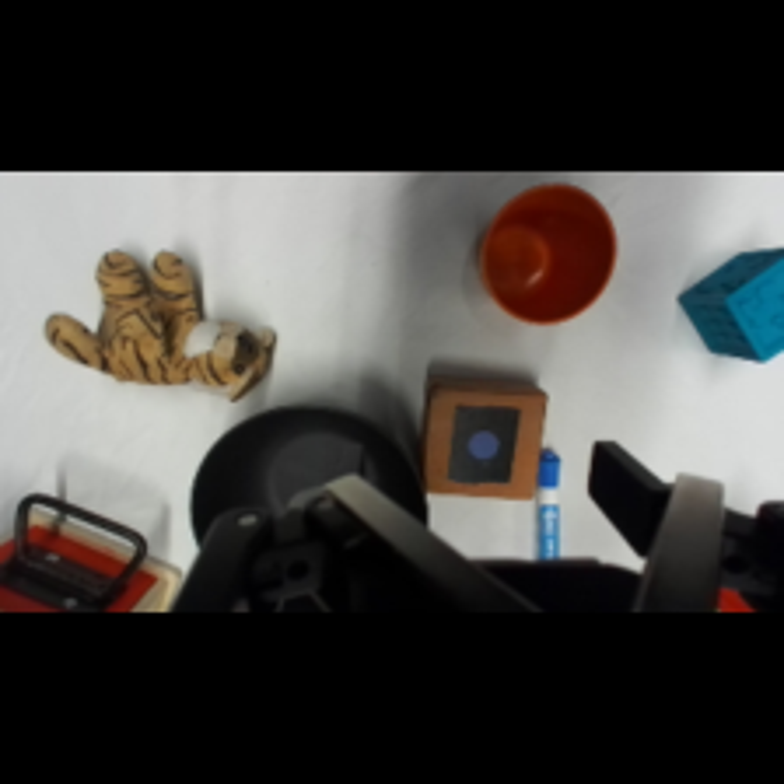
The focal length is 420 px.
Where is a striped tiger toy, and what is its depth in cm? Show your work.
Position in the image: (159, 334)
Endpoints: (152, 382), (175, 258)
Apparent span = sqrt((175 - 152)**2 + (382 - 258)**2) = 126 px
Physical span ~ 9.0 cm
Depth = focal length * physical span / apparent span = 420 * 9.0 / 126 = 30.0 cm
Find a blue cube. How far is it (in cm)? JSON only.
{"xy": [743, 306], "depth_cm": 28.1}
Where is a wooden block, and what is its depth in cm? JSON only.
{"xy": [484, 439], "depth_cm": 32.2}
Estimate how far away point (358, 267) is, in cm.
33.2
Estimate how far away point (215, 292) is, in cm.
33.9
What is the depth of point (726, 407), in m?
0.35
